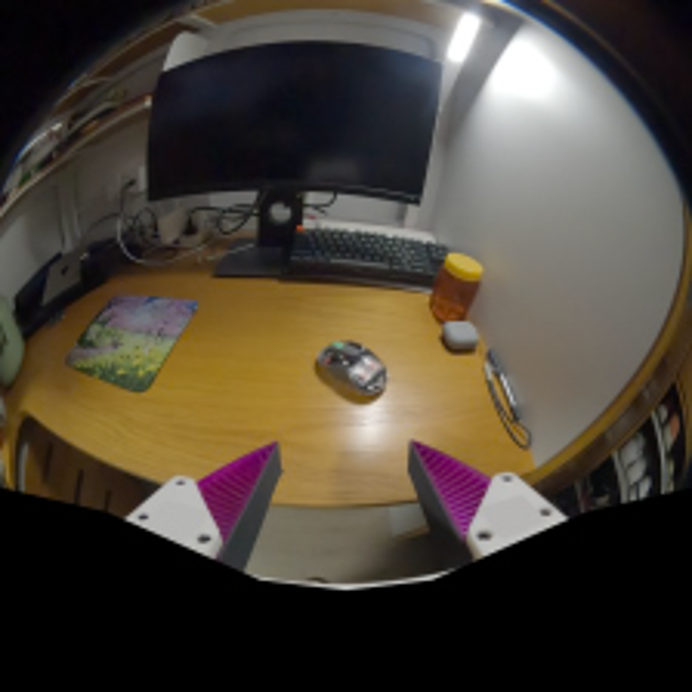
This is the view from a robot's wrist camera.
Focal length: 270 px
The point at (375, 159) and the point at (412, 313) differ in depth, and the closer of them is the point at (375, 159).
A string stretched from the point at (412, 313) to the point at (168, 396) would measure 0.434m.
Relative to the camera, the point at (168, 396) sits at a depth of 0.302m.
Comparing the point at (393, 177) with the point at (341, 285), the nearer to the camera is the point at (393, 177).
